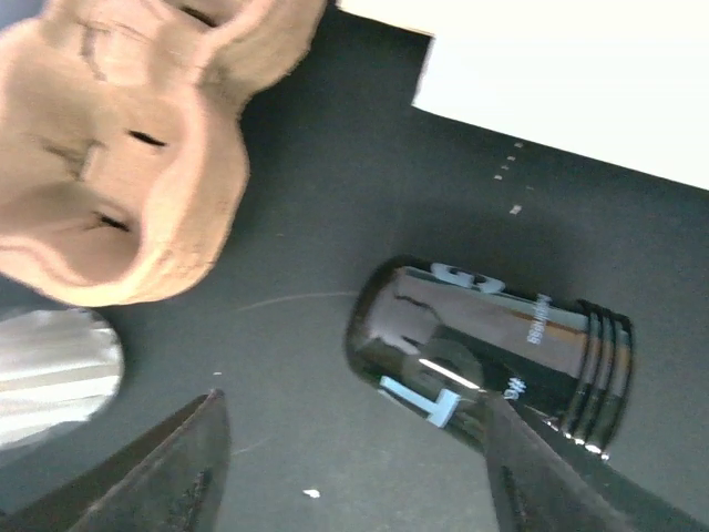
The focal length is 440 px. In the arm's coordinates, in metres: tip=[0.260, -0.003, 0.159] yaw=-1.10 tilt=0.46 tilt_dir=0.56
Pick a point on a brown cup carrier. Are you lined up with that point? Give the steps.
Brown cup carrier: pixel (124, 166)
Where the gripper would land: (368, 353)
Error right in the picture ≈ -0.121 m
Error up in the picture ≈ 0.085 m
Picture right, in the arm's axes = (cos(yaw), sin(yaw)) = (cos(-1.10), sin(-1.10)) = (0.454, -0.891)
Picture up, in the arm's axes = (-sin(yaw), cos(yaw)) = (0.891, 0.454)
Move = error right × picture right + error up × picture up = -0.121 × (0.454, -0.891) + 0.085 × (0.891, 0.454) = (0.021, 0.146) m
Goal = tip + move = (0.260, -0.003) + (0.021, 0.146) = (0.281, 0.143) m
Length of the move = √(0.021² + 0.146²) = 0.148 m
Lined up (within 0.02 m)? 0.148 ≥ 0.02, so no
